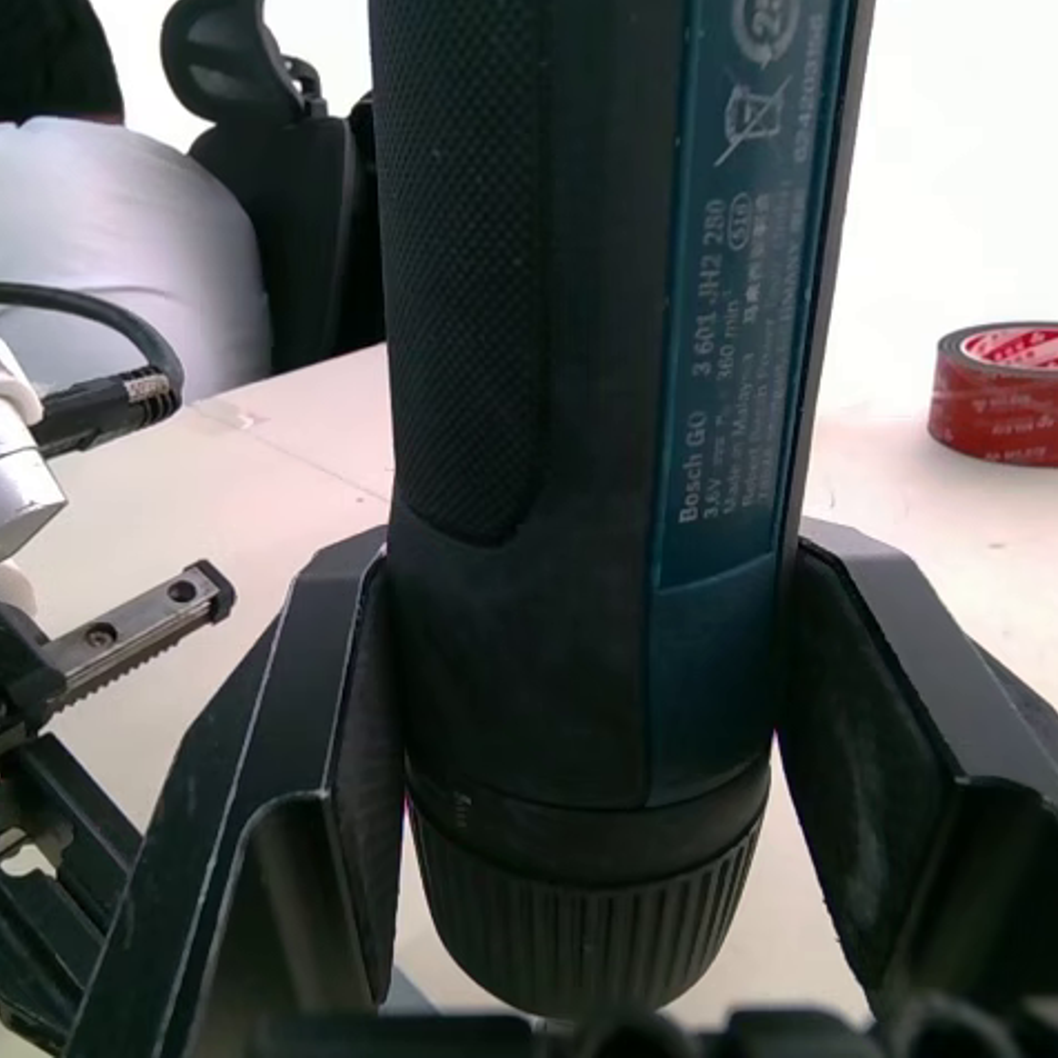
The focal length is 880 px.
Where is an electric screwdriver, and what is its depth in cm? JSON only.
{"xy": [614, 167], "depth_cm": 5.7}
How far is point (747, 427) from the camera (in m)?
0.064
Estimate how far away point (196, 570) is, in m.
0.167
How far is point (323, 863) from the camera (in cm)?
6.1
